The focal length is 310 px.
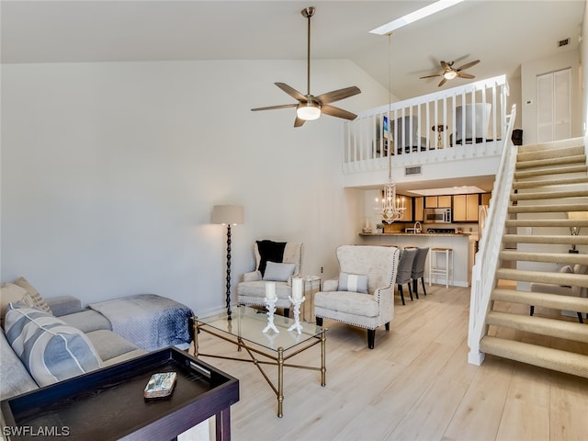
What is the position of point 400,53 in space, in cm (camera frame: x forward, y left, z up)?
(646, -219, 344)

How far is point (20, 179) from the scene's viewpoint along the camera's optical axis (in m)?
2.79

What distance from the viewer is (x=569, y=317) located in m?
4.05

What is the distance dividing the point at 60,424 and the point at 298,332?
1765mm

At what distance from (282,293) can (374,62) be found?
18.2 feet

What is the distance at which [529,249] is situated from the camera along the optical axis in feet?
18.6

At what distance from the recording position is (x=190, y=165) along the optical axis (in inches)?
157

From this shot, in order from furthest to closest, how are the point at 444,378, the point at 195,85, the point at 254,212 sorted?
the point at 254,212, the point at 195,85, the point at 444,378

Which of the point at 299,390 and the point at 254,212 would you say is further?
the point at 254,212

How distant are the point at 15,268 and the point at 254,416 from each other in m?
2.47

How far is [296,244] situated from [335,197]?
2.06 m

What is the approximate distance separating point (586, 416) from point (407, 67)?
6928mm

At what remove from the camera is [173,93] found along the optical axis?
382 cm

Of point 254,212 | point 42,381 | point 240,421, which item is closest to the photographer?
point 42,381

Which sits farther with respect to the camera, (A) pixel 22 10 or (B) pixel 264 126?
(B) pixel 264 126

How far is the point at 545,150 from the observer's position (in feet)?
16.7

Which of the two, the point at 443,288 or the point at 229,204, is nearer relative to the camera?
the point at 229,204

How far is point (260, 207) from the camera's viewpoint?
485cm

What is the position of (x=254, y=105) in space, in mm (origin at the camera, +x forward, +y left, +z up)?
(4746, 606, 1747)

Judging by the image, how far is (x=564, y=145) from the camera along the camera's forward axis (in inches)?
197

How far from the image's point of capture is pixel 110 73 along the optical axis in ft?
10.9

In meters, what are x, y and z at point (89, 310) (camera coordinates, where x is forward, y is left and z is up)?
(2.96, 1.93, -0.85)

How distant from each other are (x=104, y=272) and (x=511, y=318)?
4.07 m
